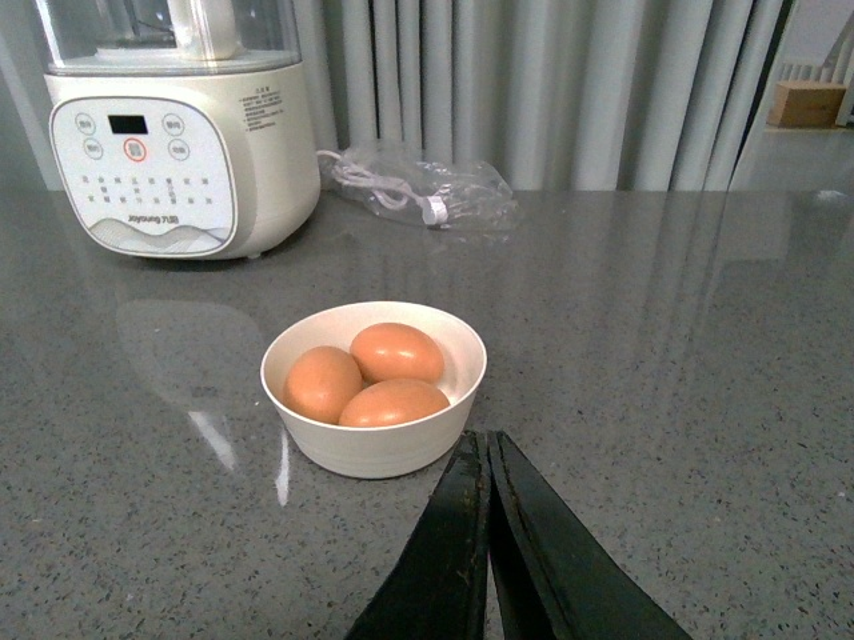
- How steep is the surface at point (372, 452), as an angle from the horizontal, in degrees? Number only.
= 73
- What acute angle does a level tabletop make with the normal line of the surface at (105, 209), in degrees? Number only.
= 2
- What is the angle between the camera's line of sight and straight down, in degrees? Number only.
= 60
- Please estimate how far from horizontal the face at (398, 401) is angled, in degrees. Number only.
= 10
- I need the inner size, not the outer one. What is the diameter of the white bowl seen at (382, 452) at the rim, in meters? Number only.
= 0.109
